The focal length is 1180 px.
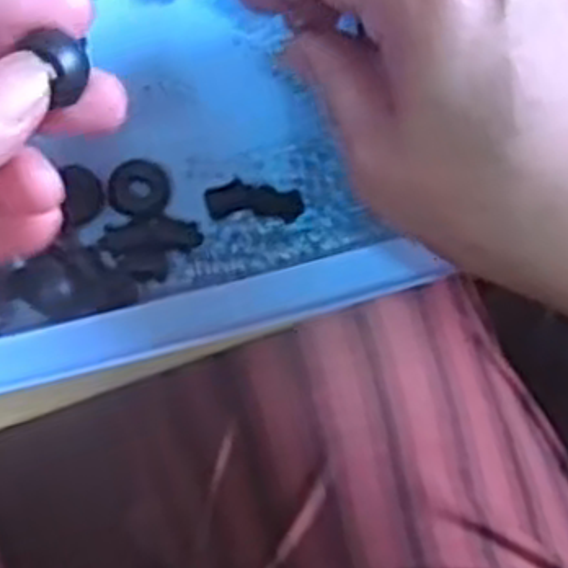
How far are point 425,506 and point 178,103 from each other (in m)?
0.17

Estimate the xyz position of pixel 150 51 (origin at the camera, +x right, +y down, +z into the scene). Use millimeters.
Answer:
(-41, -72, 358)

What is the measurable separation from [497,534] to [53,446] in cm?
31.4

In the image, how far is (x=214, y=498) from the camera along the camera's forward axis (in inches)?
17.22

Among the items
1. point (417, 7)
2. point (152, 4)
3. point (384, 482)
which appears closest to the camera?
point (417, 7)

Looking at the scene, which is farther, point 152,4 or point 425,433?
point 425,433

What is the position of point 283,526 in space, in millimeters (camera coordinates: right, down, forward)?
(-1, 85, 428)

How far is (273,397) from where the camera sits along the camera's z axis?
42.2 cm

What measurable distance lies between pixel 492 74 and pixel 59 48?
0.10 meters

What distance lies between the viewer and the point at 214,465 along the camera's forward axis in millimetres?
434

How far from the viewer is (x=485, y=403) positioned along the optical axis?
445mm

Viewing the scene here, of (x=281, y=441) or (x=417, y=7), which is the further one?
(x=281, y=441)

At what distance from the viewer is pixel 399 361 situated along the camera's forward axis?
16.82 inches

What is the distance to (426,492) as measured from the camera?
1.384 feet

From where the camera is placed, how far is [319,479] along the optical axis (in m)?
0.42

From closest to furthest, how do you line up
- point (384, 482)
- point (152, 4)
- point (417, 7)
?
point (417, 7) < point (152, 4) < point (384, 482)

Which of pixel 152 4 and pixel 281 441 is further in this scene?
pixel 281 441

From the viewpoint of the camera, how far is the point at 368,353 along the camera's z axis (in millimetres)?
423

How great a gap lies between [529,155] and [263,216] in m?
0.10

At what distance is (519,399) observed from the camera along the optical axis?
462 millimetres

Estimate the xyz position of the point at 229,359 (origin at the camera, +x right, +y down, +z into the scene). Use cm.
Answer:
(-2.0, 2.7, 42.5)

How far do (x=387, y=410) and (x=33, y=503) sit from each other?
29.7cm

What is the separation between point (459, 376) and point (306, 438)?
62 mm
